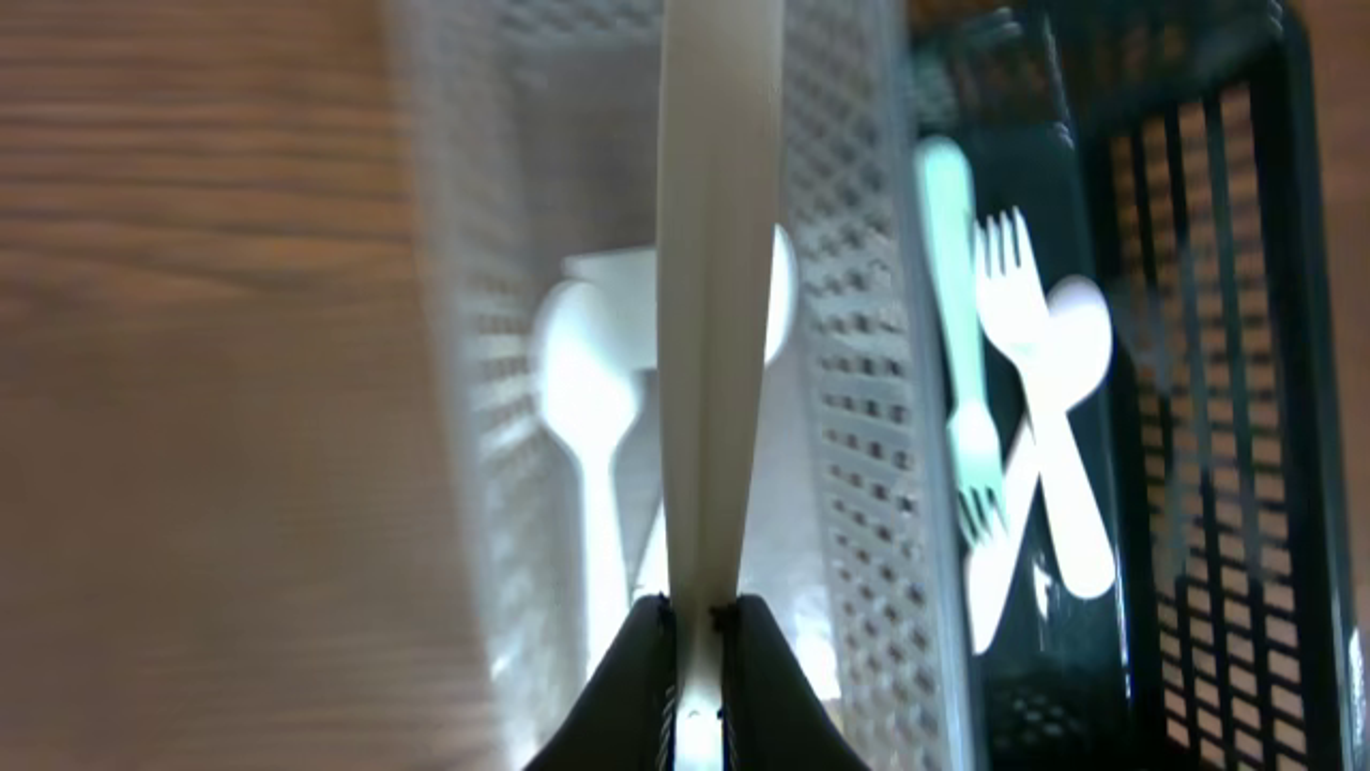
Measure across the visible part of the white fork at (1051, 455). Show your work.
Physical span: about 16.3 cm
Edge pixels: (990, 222), (1089, 597)
Span in pixels = sqrt((1089 - 990)^2 + (597 - 222)^2) = 388 px
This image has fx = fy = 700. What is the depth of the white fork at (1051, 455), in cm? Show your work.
Distance from the camera = focal length * physical span / span in pixels = 700 * 16.3 / 388 = 29.4 cm
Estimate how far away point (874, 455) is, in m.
0.22
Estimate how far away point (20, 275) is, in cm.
24.4
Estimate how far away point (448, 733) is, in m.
0.27
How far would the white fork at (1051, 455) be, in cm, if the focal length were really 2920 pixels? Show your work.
Distance from the camera = focal length * physical span / span in pixels = 2920 * 16.3 / 388 = 122.7 cm
